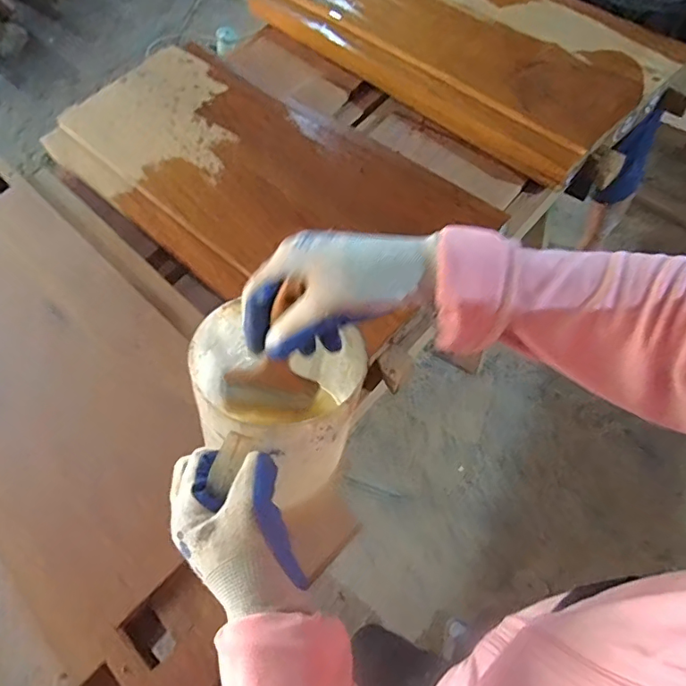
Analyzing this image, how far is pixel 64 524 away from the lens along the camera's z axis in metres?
0.61

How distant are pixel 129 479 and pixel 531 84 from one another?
89.0cm

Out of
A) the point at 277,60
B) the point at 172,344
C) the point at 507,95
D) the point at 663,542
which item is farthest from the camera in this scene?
the point at 663,542

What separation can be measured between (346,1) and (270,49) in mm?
188

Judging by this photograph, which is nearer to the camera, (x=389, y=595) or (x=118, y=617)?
(x=118, y=617)

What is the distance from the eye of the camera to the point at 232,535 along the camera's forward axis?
31.9cm

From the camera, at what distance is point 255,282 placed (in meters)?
0.36

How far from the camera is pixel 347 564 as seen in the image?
134.2 cm

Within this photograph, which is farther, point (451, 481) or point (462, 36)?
point (451, 481)

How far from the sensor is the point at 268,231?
808mm

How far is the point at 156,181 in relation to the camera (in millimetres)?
884

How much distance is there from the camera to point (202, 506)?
334mm

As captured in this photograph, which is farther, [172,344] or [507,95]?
[507,95]

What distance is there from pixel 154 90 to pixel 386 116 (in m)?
0.46

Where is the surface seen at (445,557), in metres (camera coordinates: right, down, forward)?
(0.255, 0.536, 1.291)

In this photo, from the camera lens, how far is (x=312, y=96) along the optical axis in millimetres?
1074

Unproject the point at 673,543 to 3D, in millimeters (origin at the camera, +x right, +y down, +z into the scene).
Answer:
(799, 484, 1255)

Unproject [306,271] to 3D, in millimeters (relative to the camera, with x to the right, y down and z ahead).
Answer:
(-24, -48, 343)

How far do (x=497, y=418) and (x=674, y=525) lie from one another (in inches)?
18.84

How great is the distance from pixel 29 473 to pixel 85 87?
230.2 cm

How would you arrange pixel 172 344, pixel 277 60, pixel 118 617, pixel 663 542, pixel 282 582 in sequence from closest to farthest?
pixel 282 582 → pixel 118 617 → pixel 172 344 → pixel 277 60 → pixel 663 542

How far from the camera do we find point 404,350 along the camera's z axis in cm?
70.4

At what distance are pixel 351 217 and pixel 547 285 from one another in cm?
51.1
